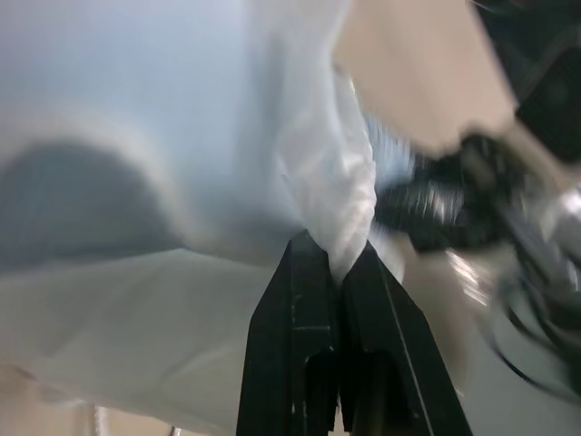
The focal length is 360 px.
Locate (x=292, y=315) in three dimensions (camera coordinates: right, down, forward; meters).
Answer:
(0.000, 0.017, 0.063)

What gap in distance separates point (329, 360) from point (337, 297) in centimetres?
1.4

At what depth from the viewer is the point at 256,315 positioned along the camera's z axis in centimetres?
6.4

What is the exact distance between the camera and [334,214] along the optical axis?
78 millimetres

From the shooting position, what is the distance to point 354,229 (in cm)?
7.6

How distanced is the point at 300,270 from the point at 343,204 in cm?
1.9

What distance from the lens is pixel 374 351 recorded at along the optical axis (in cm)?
5.9

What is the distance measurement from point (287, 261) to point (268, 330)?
0.015 meters

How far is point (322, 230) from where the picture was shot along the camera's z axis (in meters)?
0.077

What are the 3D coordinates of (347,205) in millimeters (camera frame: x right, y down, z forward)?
(12, -3, 78)

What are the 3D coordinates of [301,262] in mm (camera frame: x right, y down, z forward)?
(2, 8, 71)

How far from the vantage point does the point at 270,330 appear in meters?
0.062

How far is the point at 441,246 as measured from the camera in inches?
6.55

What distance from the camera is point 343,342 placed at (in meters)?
0.065

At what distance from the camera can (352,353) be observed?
2.45 inches
